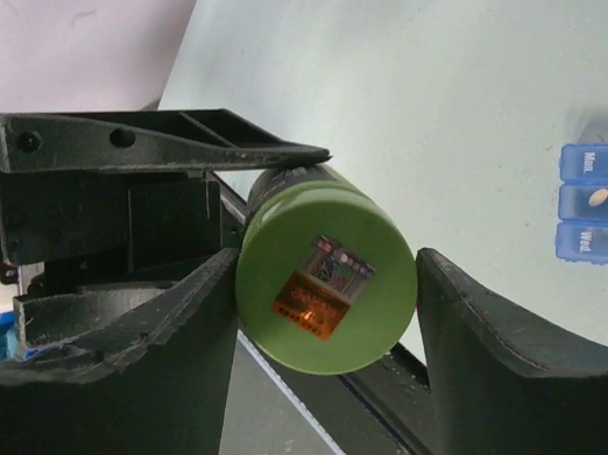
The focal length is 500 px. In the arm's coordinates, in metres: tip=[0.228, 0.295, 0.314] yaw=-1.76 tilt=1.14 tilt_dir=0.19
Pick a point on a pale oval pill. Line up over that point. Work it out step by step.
Pale oval pill: at (600, 196)
Going straight down, the gripper lands at: (329, 258)
Error right in the picture ≈ 0.020 m
Error up in the picture ≈ 0.046 m
Picture right, in the arm's axes = (cos(yaw), sin(yaw)) = (cos(-1.76), sin(-1.76)) = (-0.188, -0.982)
Picture up, in the arm's axes = (-sin(yaw), cos(yaw)) = (0.982, -0.188)
Move = error right · picture right + error up · picture up = 0.020 · (-0.188, -0.982) + 0.046 · (0.982, -0.188) = (0.041, -0.028) m
Target = tip + move = (0.228, 0.295) + (0.041, -0.028) = (0.269, 0.267) m
Distance to move = √(0.041² + (-0.028)²) = 0.050 m
Lined up before moving (within 0.02 m)? 0.050 ≥ 0.02, so no
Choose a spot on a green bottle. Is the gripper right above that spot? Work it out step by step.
Green bottle: at (325, 277)
Going straight down, the gripper lands at: (329, 258)
Error right in the picture ≈ 0.010 m
Error up in the picture ≈ -0.004 m
Picture right, in the arm's axes = (cos(yaw), sin(yaw)) = (cos(-1.76), sin(-1.76)) = (-0.188, -0.982)
Picture up, in the arm's axes = (-sin(yaw), cos(yaw)) = (0.982, -0.188)
Move = error right · picture right + error up · picture up = 0.010 · (-0.188, -0.982) + (-0.004) · (0.982, -0.188) = (-0.006, -0.009) m
Target = tip + move = (0.228, 0.295) + (-0.006, -0.009) = (0.222, 0.286) m
Distance to move = √((-0.006)² + (-0.009)²) = 0.011 m
Lined up (within 0.02 m)? 0.011 < 0.02, so yes
